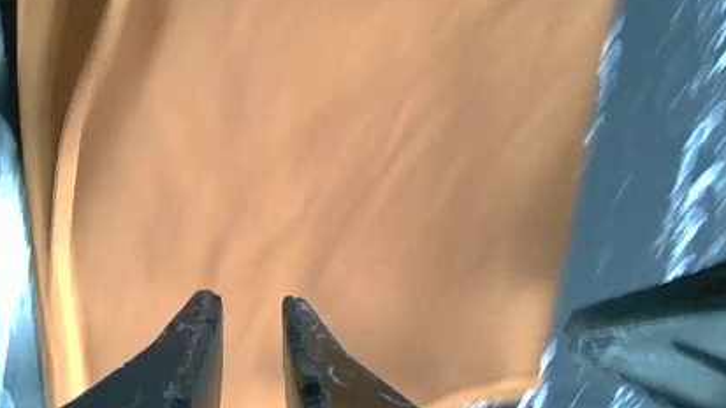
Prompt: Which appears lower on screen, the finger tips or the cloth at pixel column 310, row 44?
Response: The finger tips.

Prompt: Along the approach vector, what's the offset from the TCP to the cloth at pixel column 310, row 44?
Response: Approximately 105 millimeters.

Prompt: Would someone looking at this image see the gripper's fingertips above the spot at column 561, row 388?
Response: Yes.

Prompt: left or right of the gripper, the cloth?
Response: Right.

